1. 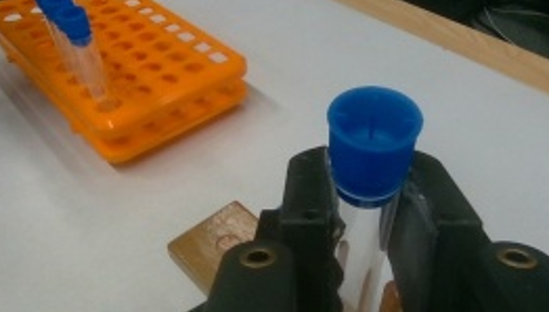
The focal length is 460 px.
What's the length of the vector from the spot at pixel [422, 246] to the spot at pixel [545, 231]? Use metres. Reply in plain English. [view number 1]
My estimate is 0.252 m.
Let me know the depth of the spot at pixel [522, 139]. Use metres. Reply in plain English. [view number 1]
Roughly 0.342 m.
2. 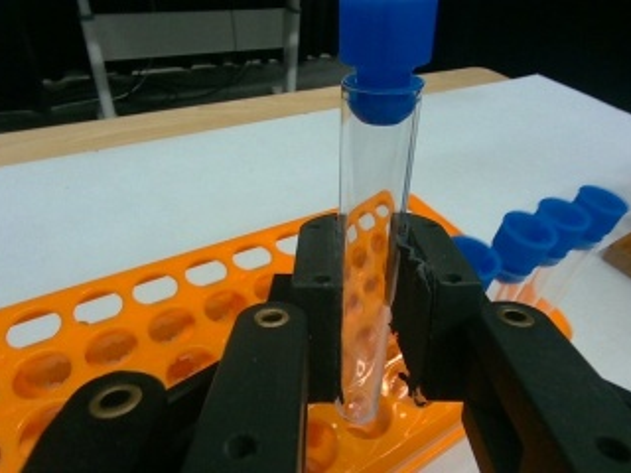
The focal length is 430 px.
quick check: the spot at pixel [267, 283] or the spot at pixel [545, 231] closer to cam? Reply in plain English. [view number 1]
The spot at pixel [267, 283], by the look of it.
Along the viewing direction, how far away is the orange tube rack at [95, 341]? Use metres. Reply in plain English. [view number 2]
That's 0.163 m.
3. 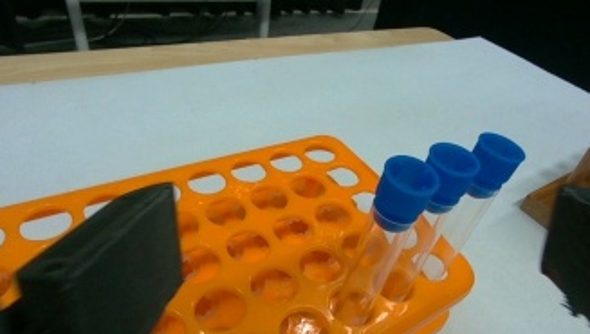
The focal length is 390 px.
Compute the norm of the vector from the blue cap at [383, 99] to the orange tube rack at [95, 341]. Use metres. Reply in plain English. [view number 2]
It comes to 0.151 m.
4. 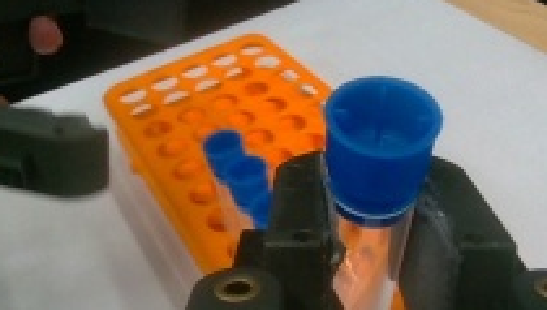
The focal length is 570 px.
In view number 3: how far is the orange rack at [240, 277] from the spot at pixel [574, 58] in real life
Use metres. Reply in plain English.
~1.058 m
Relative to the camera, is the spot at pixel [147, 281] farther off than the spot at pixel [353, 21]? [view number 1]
No
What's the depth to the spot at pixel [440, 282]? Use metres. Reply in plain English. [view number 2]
I'd estimate 0.072 m.
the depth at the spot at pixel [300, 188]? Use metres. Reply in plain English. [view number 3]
The camera is 0.208 m from the spot at pixel [300, 188].
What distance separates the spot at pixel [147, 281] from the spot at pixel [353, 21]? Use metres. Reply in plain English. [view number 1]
0.353 m or so.
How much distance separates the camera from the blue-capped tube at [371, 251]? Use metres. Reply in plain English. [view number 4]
It's roughly 0.085 m from the lens.
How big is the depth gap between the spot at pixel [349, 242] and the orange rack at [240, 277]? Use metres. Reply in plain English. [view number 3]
That's about 0.027 m.
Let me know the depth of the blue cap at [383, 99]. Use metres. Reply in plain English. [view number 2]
It's 0.061 m away.
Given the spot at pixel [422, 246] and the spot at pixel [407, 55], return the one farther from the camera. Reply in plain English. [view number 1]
Probably the spot at pixel [407, 55].
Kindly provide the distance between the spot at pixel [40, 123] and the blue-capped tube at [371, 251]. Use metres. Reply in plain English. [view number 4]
Just about 0.103 m.
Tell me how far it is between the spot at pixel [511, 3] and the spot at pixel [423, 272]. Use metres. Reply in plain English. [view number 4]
Best guess: 0.538 m.
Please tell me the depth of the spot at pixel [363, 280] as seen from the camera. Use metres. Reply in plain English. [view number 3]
0.134 m, roughly.
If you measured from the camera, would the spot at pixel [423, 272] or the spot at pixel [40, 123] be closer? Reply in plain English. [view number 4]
The spot at pixel [423, 272], I think.
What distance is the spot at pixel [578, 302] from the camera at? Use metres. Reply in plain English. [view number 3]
0.072 m, roughly.
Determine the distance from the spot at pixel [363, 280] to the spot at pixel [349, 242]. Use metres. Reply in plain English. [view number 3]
Around 0.046 m.
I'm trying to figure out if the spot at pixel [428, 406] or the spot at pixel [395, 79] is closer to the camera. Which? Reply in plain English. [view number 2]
The spot at pixel [395, 79] is the nearer one.
